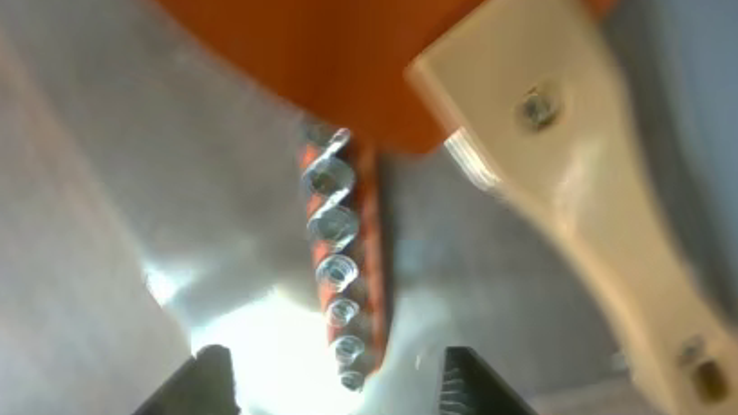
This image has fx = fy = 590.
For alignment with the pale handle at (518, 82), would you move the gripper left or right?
right
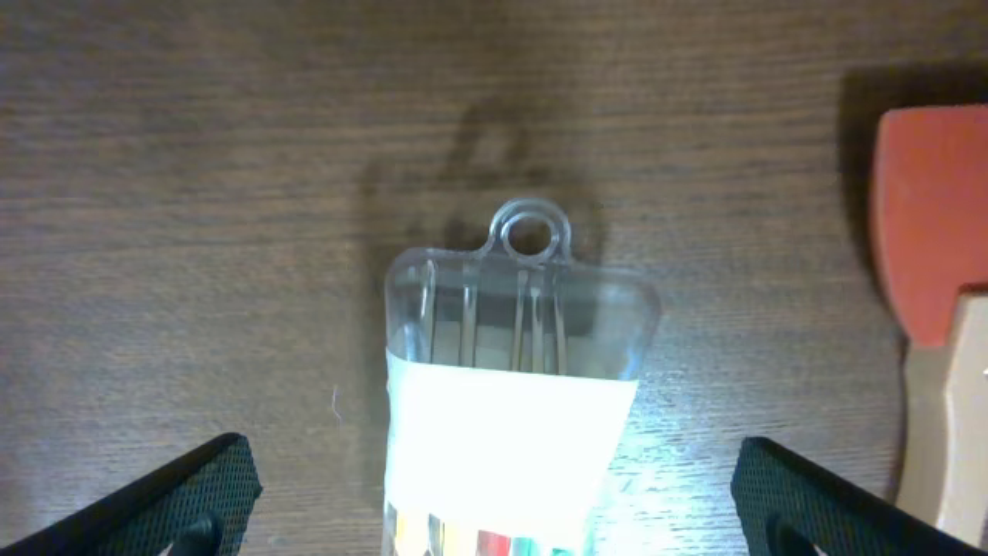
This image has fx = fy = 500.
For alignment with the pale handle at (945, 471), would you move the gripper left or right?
right
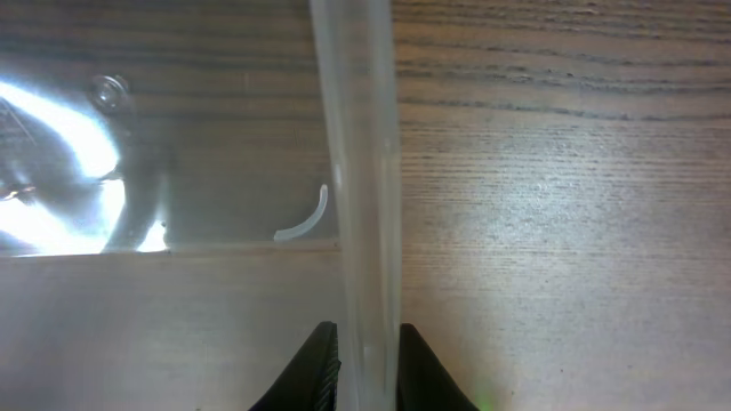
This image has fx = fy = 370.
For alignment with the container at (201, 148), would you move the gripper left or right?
left
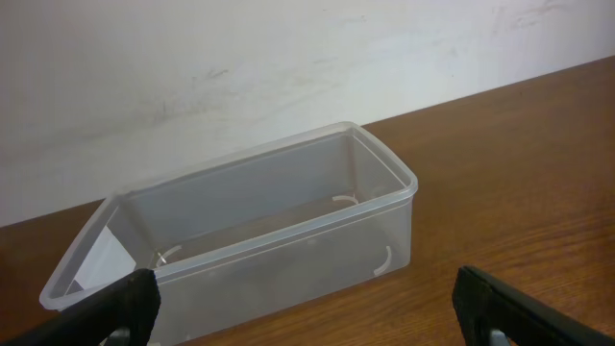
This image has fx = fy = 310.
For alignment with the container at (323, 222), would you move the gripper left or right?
right
